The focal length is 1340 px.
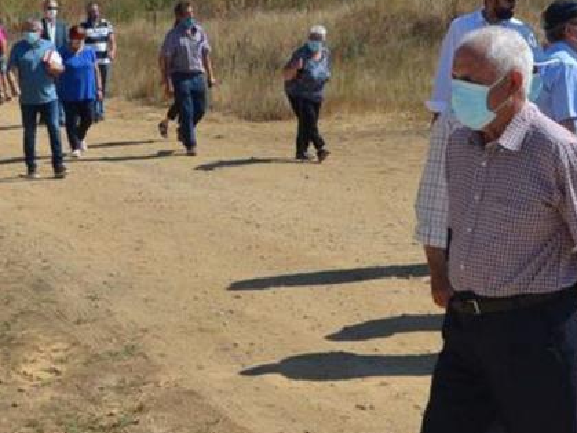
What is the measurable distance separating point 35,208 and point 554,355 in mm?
9465

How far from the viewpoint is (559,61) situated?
275 inches

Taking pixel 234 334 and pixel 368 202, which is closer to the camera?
pixel 234 334

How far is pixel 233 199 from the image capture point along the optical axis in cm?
1335

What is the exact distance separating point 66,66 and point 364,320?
8.44 metres

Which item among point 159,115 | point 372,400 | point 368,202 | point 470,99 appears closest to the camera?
point 470,99

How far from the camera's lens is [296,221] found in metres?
12.1

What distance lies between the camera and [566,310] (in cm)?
425

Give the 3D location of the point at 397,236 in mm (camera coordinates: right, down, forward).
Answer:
(895, 161, 11271)

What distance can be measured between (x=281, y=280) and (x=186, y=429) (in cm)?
326

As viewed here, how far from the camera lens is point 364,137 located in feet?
60.9

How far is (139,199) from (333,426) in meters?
7.33

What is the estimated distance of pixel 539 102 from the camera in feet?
22.9

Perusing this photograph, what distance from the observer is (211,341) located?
8.14m

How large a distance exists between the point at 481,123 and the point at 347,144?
1370 centimetres

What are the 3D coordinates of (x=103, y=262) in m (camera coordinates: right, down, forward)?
(-1.46, 0.36, 10.53)

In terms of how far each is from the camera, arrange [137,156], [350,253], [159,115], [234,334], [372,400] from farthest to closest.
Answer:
[159,115] → [137,156] → [350,253] → [234,334] → [372,400]

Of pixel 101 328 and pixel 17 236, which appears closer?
pixel 101 328

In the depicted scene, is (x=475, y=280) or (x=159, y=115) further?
(x=159, y=115)

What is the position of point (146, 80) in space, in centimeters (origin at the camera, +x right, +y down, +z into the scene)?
(-280, -267, 2622)

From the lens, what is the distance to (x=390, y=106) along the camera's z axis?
69.6 feet

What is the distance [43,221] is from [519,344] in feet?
28.5

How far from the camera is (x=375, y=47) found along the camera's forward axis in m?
26.6
